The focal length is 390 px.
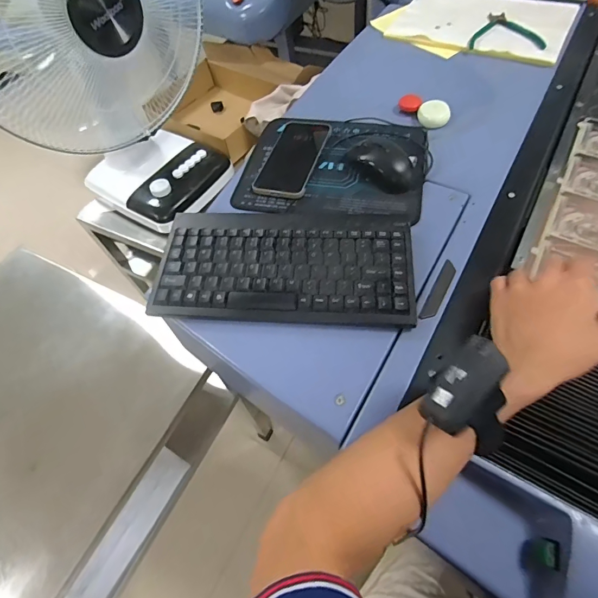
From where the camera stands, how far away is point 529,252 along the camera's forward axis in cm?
45.5

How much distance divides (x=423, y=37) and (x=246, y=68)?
2.408 ft

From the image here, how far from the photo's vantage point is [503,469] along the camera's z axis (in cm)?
34.3

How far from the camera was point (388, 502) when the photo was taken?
291 mm

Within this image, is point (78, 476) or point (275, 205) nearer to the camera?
point (275, 205)

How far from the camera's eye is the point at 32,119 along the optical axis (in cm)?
74.2

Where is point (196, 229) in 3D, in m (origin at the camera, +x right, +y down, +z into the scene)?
(-0.129, -0.088, 0.483)

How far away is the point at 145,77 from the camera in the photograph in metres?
0.780

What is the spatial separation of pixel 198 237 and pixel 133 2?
0.468 meters

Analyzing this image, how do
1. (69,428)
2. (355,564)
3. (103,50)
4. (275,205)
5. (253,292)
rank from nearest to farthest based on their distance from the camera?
(355,564), (253,292), (275,205), (103,50), (69,428)

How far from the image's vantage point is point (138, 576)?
104.4 cm

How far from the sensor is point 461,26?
71.5 cm

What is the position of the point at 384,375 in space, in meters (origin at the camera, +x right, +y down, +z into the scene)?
(0.085, 0.075, 0.397)

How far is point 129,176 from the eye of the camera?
0.919 metres

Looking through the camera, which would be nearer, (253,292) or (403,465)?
(403,465)

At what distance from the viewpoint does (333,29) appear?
84.07 inches

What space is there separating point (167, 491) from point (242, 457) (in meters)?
0.339

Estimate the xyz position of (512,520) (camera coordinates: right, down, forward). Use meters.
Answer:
(0.187, 0.192, 0.357)

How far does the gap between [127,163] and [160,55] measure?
0.906 feet

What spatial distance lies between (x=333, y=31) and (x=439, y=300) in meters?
2.302

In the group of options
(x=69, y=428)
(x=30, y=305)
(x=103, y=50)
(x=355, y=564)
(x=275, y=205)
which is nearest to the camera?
(x=355, y=564)

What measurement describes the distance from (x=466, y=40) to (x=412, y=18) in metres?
0.139

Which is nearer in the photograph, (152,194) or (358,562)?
(358,562)
